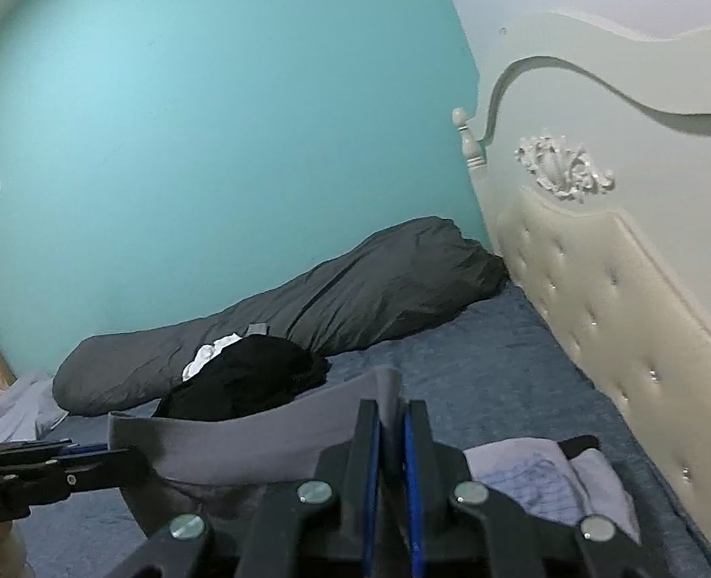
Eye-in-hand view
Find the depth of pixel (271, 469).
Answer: The depth at pixel (271, 469) is 5.5 in.
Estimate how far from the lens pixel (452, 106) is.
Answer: Pixel (452, 106) lies at roughly 49.5 in from the camera.
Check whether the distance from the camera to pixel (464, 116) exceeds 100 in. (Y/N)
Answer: N.
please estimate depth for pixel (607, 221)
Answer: The camera sees pixel (607, 221) at a depth of 18.1 in.
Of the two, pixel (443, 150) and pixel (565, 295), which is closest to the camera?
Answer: Between pixel (443, 150) and pixel (565, 295), the lens is nearest to pixel (565, 295).
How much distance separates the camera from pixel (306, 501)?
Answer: Pixel (306, 501) lies at roughly 3.0 in from the camera.
